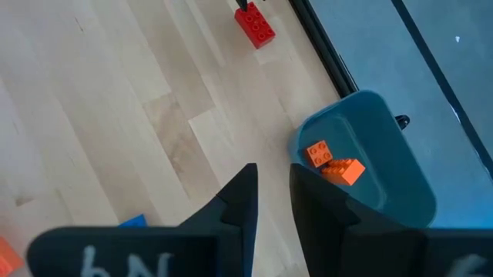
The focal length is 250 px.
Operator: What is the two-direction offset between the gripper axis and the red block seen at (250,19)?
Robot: Move 0.1cm to the left and 9.3cm up.
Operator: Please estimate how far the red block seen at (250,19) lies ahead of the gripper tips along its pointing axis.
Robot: Estimated 32.8cm.
